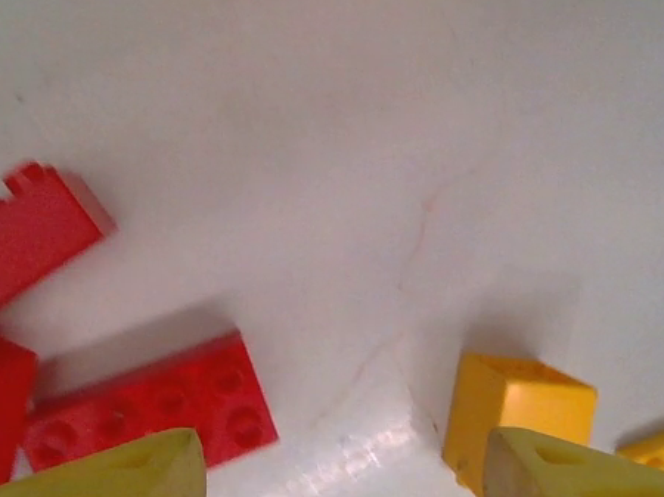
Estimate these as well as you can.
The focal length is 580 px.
Prompt: Does a rightward nudge carry the flat red brick @ (x=149, y=398) toward the centre or away from the centre of the image?
Response: toward the centre

Prompt: If a detector's box for the flat red brick @ (x=149, y=398) landed squarely on the yellow brick @ (x=518, y=406), is the box displaced to the right or left of where it belongs?
Response: right

Prompt: If the yellow brick @ (x=518, y=406) swapped spots with whatever lies at the centre of the frame, would the yellow brick @ (x=518, y=406) head left or right?
Response: left

